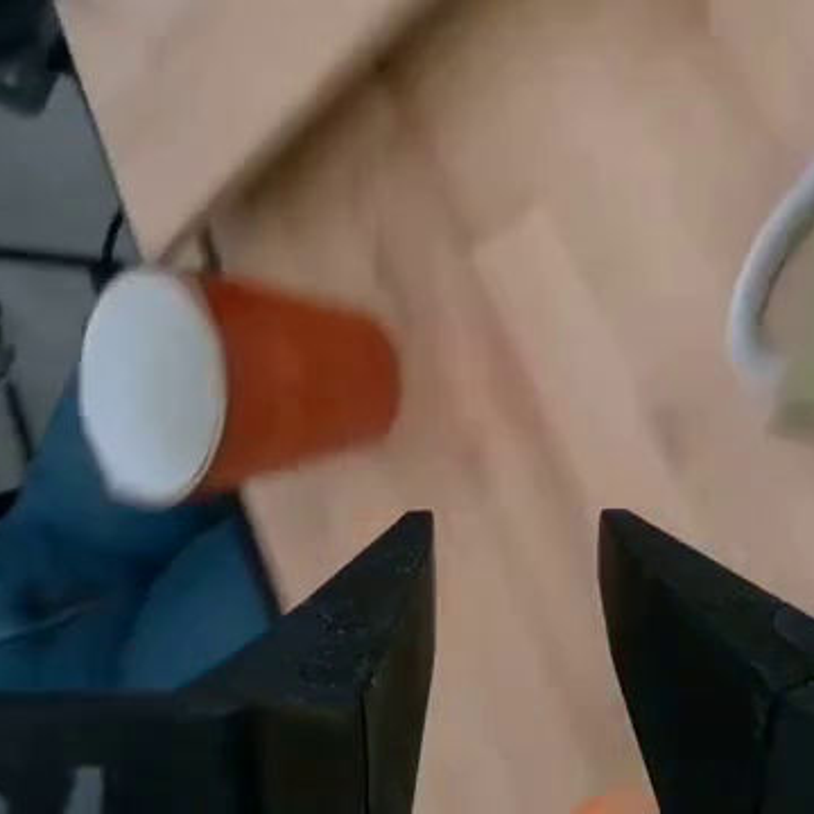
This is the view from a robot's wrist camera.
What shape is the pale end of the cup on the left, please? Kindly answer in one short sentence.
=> It is round, and it looks like an oval from this angle.
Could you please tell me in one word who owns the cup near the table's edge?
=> Unknown
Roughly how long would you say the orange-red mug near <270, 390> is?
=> The true length of the orange-red mug near <270, 390>, not its pixel size, is 0.139 meters.
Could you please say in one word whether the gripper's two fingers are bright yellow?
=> Black
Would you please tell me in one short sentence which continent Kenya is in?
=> Kenya is in Africa.
